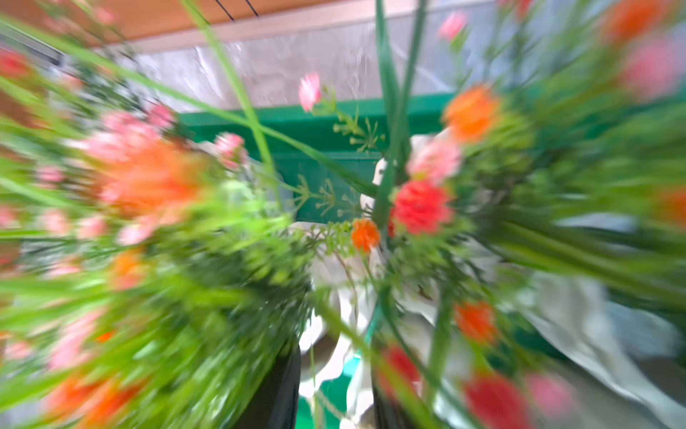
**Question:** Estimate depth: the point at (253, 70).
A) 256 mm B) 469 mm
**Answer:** A)

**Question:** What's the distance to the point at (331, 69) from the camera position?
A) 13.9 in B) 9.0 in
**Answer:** B)

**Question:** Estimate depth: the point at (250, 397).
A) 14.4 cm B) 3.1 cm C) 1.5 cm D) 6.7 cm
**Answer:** D)

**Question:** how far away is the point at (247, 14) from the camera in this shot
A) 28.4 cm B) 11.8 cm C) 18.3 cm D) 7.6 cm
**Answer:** A)

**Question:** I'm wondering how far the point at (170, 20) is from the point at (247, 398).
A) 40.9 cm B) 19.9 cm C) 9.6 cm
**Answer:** A)

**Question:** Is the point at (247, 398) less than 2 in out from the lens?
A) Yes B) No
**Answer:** B)

